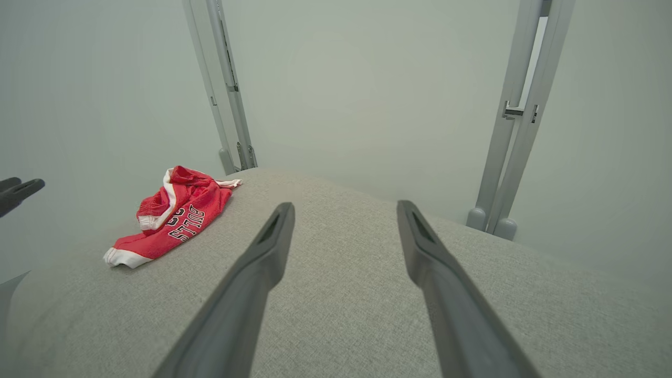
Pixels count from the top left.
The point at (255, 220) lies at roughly 0.42 meters from the camera.
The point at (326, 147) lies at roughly 0.90 meters from the camera.
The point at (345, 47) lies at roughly 0.70 meters from the camera.
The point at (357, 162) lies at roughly 0.84 meters from the camera.
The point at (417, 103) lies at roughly 0.64 meters from the camera.
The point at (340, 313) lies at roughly 0.26 meters from the camera.
